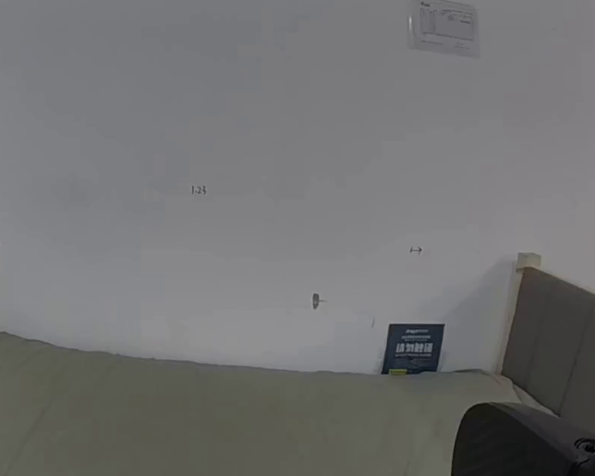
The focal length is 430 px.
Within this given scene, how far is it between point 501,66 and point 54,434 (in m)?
1.454

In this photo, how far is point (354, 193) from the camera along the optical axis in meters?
1.150

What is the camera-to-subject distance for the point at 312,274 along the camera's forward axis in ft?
3.850

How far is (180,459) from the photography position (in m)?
0.696

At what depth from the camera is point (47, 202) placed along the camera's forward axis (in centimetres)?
107.3

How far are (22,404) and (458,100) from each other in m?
1.334

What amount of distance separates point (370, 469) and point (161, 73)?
3.469 feet

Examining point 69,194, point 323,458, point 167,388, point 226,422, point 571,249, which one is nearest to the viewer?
point 323,458

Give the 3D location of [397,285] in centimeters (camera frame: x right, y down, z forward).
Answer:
(28.4, 13.5, 120.1)

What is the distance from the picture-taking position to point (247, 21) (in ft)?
3.445

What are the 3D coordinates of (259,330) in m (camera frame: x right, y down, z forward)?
(-0.103, 0.261, 1.184)

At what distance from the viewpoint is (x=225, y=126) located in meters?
1.089

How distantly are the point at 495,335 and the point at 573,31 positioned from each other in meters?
1.000

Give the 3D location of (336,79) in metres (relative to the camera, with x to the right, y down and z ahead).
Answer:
(0.115, -0.419, 1.098)

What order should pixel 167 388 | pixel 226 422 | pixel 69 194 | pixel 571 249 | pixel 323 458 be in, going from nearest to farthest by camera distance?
pixel 323 458
pixel 226 422
pixel 167 388
pixel 69 194
pixel 571 249

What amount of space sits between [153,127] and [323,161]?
1.526ft

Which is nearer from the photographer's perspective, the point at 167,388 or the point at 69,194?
the point at 167,388

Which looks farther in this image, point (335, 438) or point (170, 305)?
point (170, 305)

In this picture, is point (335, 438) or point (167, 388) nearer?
point (335, 438)

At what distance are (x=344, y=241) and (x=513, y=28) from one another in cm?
83.9

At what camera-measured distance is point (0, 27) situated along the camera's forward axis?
3.185 feet

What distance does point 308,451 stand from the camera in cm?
77.1

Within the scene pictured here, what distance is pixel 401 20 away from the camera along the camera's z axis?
1089 millimetres
